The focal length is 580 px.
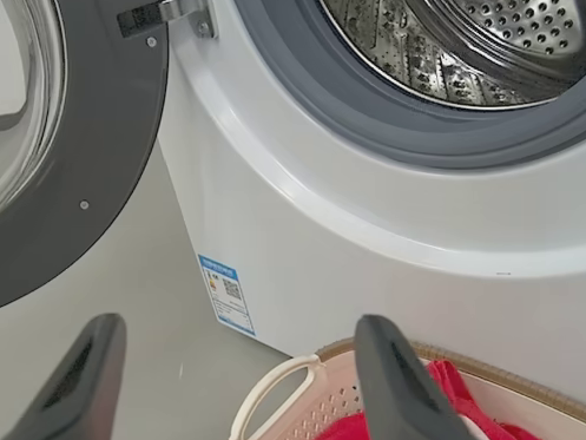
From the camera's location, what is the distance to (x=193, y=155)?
0.62 meters

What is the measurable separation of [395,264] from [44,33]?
1.122ft

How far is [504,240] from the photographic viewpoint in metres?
0.45

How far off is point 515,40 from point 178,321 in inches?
22.84

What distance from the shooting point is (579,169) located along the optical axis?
395 mm

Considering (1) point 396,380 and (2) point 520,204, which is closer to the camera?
(1) point 396,380

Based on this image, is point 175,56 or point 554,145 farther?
point 175,56

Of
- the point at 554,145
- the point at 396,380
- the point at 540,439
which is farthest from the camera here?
the point at 540,439

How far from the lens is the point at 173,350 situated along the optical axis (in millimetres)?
799

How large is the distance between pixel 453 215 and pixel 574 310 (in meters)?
0.11

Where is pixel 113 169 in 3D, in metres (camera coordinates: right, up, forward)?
(-0.167, 0.048, 0.528)

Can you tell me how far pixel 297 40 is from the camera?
514 millimetres

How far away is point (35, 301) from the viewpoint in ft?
3.15

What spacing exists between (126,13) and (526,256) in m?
0.37

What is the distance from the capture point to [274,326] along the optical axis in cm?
69.5

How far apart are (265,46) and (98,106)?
15.2 centimetres

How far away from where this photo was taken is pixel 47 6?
444 millimetres

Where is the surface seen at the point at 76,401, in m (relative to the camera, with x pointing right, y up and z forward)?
(-0.032, -0.026, 0.080)

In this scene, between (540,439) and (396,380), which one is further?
(540,439)

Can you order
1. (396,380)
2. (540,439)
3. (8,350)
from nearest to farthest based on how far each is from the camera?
1. (396,380)
2. (540,439)
3. (8,350)

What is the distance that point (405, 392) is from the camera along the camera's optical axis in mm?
84

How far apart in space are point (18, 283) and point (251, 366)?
0.33m

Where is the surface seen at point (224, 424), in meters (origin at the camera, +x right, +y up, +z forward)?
(-0.083, -0.245, 0.671)
